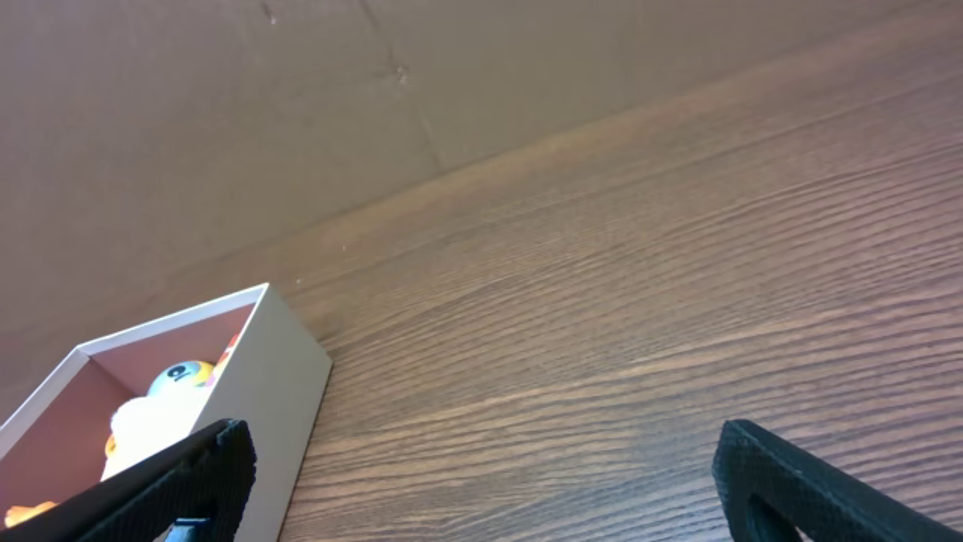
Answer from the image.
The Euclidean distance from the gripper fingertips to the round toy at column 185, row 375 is 36 cm.
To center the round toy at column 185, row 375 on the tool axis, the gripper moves 23 cm left and 16 cm down.
